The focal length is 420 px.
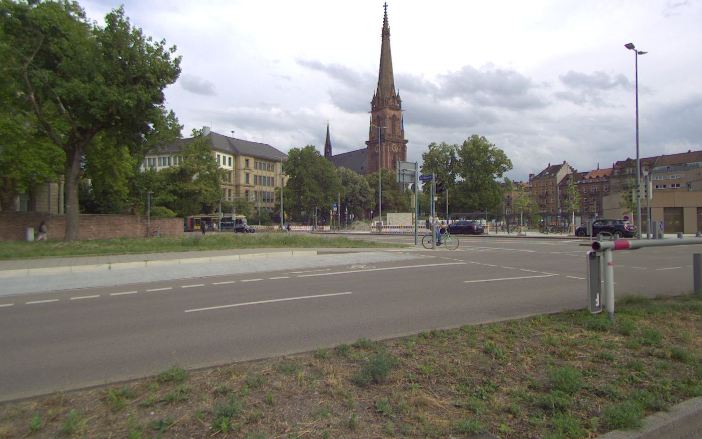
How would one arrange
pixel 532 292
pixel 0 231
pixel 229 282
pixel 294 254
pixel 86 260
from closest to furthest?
pixel 532 292
pixel 229 282
pixel 86 260
pixel 294 254
pixel 0 231

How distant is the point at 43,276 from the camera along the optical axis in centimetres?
1125

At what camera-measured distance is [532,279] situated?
9.72m

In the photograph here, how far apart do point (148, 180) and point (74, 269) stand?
4931 cm

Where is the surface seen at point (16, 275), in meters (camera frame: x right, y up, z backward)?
(-9.15, -1.47, -11.41)

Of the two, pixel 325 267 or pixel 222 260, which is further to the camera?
pixel 222 260

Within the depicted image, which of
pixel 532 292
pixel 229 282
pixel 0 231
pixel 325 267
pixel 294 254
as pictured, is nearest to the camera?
pixel 532 292

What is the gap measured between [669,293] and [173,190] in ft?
191

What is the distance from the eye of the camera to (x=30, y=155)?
28.2 meters

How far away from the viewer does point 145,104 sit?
702 inches

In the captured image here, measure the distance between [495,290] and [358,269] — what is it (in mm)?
4195

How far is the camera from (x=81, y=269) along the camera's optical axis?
12361mm

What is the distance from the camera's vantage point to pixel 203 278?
10495 millimetres

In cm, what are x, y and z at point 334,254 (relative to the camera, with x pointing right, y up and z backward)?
(-62, -122, -1569)

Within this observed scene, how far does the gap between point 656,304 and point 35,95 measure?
23282 millimetres

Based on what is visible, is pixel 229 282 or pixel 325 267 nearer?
pixel 229 282

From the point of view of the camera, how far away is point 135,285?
378 inches

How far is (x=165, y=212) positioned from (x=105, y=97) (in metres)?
33.4

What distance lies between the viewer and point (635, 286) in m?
5.97

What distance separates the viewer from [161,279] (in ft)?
34.5

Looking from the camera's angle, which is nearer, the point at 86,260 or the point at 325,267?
the point at 325,267

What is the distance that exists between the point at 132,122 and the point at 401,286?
1596 cm

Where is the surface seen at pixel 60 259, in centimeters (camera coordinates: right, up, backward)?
(-929, -123, -1339)
